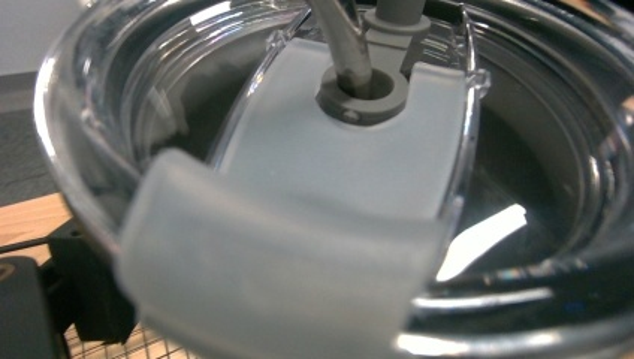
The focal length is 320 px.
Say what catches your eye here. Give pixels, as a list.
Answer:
- grey hinge ring (362, 93)

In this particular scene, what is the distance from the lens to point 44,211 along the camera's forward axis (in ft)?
1.037
